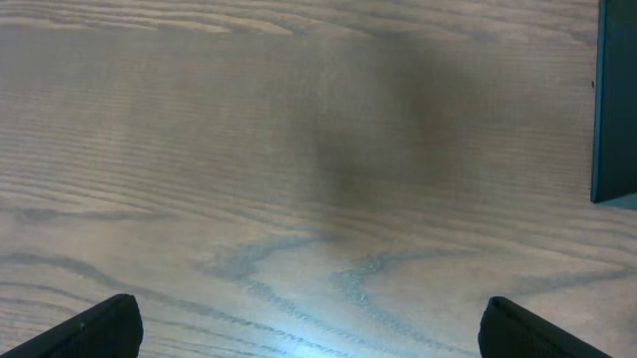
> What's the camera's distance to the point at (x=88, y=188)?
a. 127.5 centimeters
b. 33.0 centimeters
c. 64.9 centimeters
b
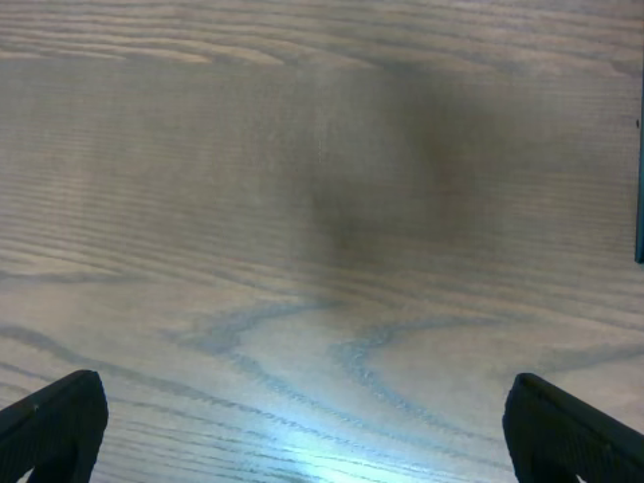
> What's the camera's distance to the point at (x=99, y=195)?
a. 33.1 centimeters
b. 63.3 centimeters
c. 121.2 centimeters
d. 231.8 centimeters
a
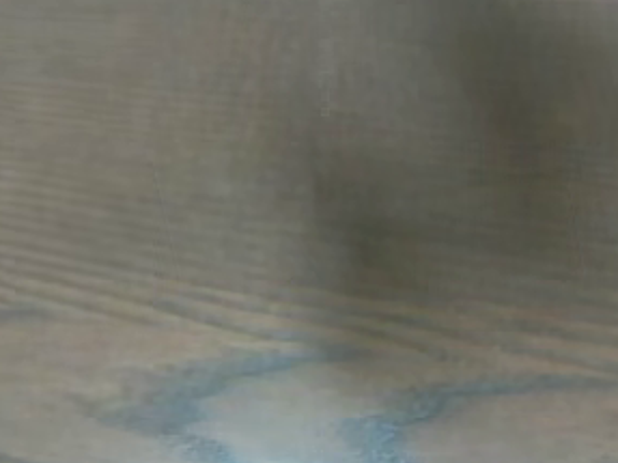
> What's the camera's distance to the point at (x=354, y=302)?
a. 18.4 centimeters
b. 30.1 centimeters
b
